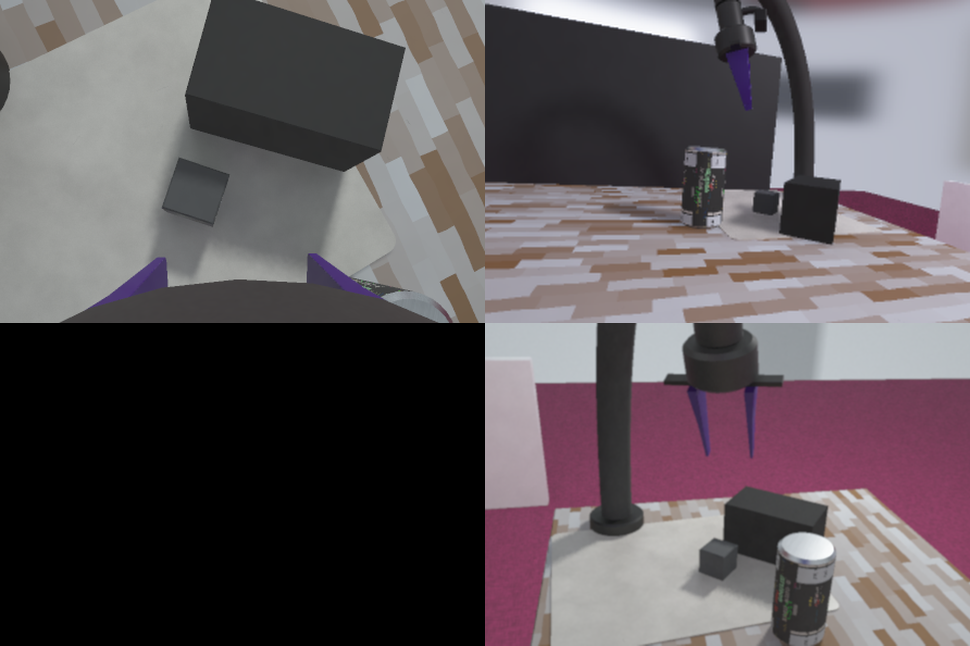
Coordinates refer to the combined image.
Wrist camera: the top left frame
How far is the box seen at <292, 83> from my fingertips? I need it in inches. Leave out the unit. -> 7.0
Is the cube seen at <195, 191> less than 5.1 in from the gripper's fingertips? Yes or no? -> no
